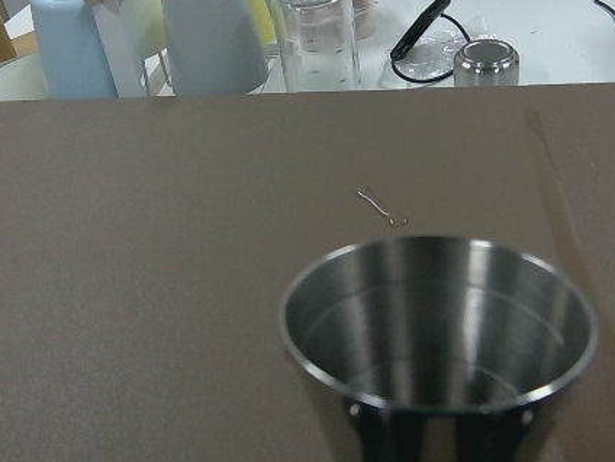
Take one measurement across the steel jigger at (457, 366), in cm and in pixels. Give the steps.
Physical size ≈ 7.2 cm
Endpoints: (300, 366), (585, 366)
Size in the image = 585 - 300 = 285 px
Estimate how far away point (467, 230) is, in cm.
32.6
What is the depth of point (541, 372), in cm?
19.5
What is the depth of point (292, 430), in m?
0.246
